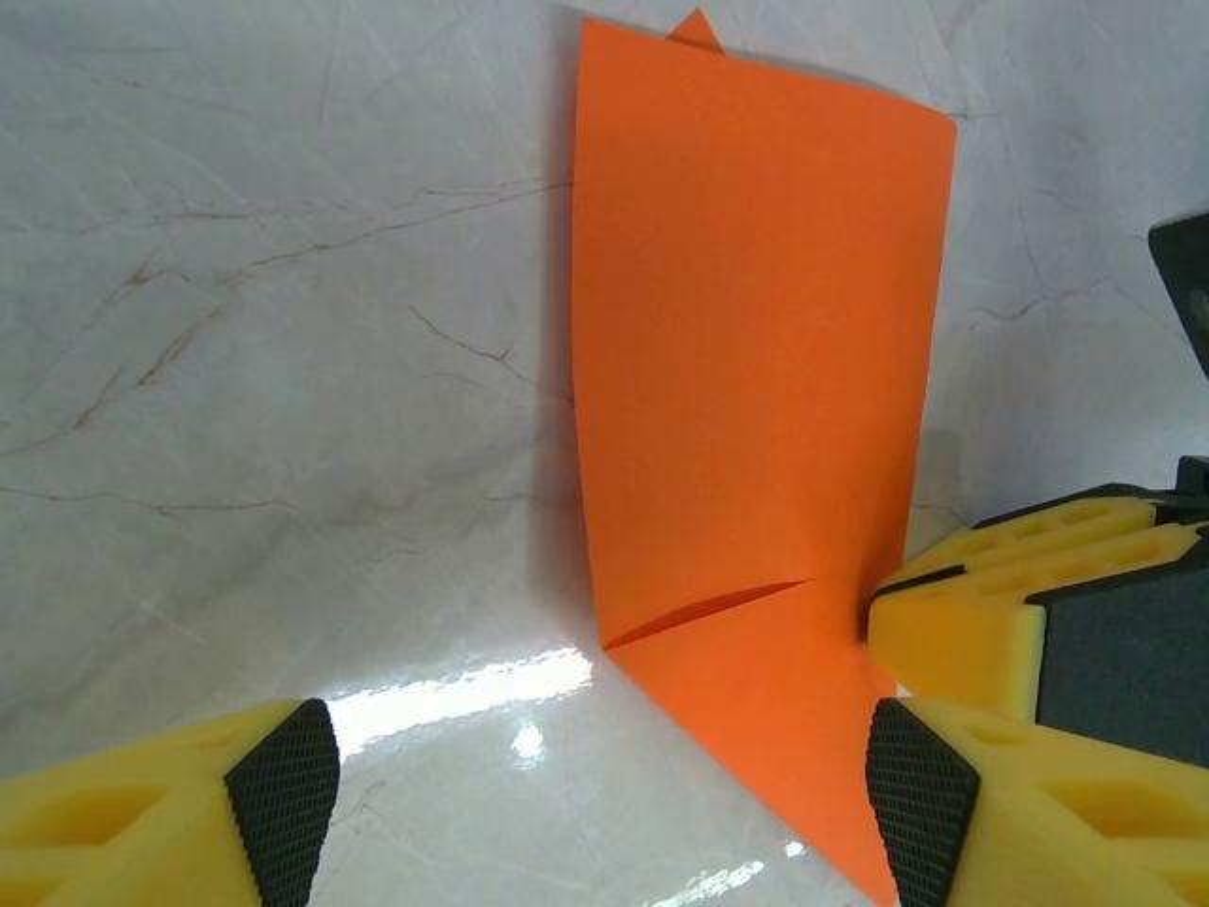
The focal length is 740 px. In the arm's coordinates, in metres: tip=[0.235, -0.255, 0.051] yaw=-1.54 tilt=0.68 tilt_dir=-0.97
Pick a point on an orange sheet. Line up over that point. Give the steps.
Orange sheet: pixel (758, 235)
Where the gripper would land: (479, 652)
Gap right in the image ≈ 0.057 m
Gap up in the image ≈ 0.071 m
Image right, in the arm's axes = (cos(yaw), sin(yaw)) = (cos(-1.54), sin(-1.54)) = (0.031, -1.000)
Image up, in the arm's axes = (-sin(yaw), cos(yaw)) = (1.000, 0.031)
Move = gap right × image right + gap up × image up = 0.057 × (0.031, -1.000) + 0.071 × (1.000, 0.031) = (0.073, -0.055) m
Goal = tip + move = (0.235, -0.255) + (0.073, -0.055) = (0.308, -0.310) m
Distance to move = √(0.073² + (-0.055)²) = 0.091 m
Lined up before moving (within 0.02 m)? 0.091 ≥ 0.02, so no
